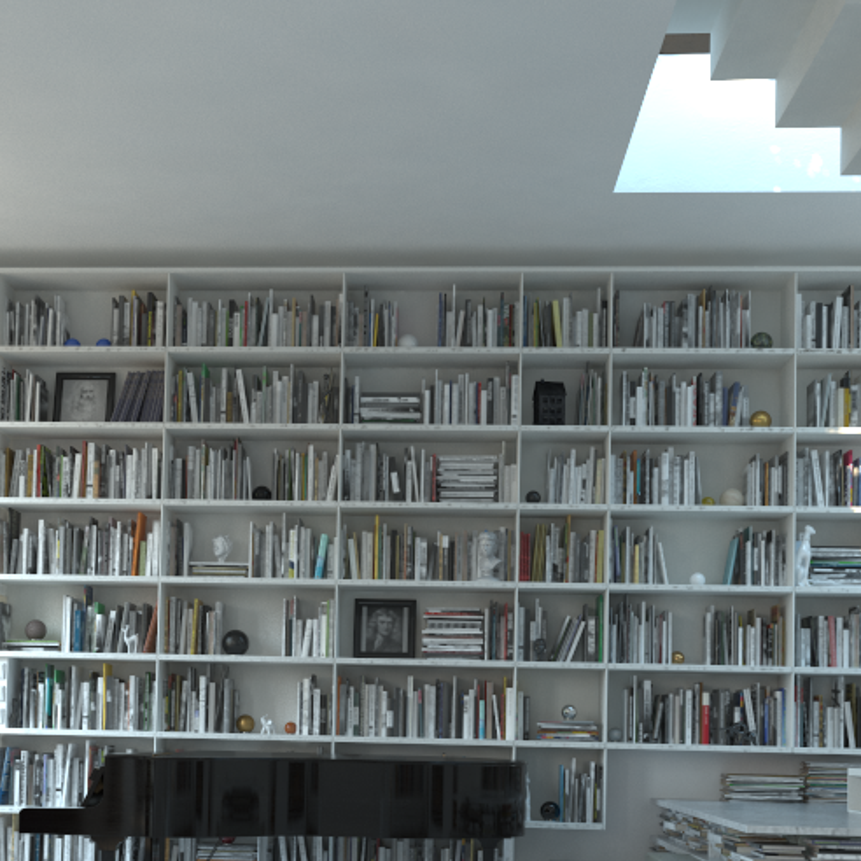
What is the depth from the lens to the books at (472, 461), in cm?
745.9
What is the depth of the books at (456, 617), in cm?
743.0
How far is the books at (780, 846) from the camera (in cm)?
533.4
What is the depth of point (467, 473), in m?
7.460
